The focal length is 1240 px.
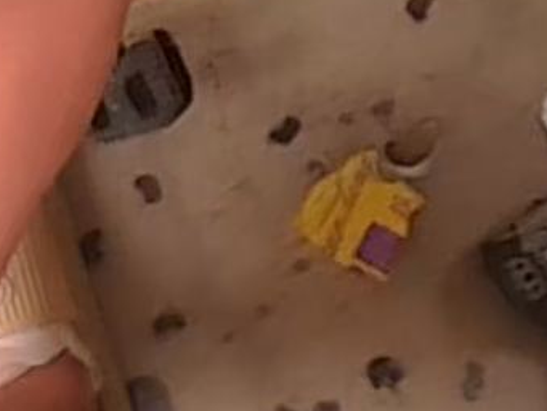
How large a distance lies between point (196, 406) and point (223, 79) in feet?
0.744

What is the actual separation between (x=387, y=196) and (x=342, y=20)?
0.404 feet

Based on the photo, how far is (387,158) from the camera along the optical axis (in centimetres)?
84.6

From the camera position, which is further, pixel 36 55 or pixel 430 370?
pixel 430 370

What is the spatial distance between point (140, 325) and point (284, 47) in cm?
21.7

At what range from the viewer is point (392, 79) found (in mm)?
859

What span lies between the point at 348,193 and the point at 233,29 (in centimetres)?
13.6

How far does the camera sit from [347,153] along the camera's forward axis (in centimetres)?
85.6

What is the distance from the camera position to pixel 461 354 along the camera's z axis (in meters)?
0.855

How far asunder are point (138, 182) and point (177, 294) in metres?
0.083

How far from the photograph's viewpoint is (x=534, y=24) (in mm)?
861

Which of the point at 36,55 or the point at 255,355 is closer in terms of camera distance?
the point at 36,55

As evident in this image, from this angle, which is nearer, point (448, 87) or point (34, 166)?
point (34, 166)

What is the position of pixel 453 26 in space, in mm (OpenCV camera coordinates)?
(121, -122, 858)

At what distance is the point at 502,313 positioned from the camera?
0.851 metres

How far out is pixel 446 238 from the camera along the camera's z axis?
85.5cm

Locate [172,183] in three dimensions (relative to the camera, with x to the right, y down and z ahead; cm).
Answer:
(-7.0, -1.5, 86.3)

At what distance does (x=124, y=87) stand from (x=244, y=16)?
0.476 feet

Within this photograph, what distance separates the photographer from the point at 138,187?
0.862 metres

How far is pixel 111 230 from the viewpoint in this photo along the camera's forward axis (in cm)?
85.9

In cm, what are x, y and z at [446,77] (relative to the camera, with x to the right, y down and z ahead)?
(11.7, -8.7, 86.1)
